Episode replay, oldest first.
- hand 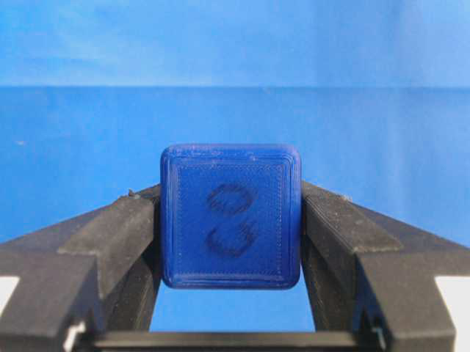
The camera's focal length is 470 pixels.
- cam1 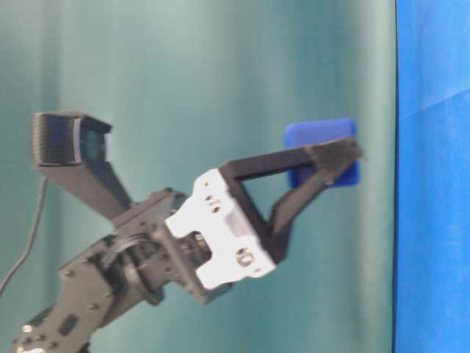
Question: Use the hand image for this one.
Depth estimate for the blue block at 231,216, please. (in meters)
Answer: 0.126 meters.

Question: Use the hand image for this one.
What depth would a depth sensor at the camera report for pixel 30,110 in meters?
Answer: 0.309 meters.

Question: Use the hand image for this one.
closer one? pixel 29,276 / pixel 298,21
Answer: Pixel 29,276.

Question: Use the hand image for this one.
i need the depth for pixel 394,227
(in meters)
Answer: 0.107 meters.

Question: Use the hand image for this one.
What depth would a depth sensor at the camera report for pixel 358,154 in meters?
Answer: 0.309 meters.

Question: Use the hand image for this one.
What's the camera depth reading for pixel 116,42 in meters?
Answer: 0.310 meters.

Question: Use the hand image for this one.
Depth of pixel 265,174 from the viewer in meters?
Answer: 0.125 meters.

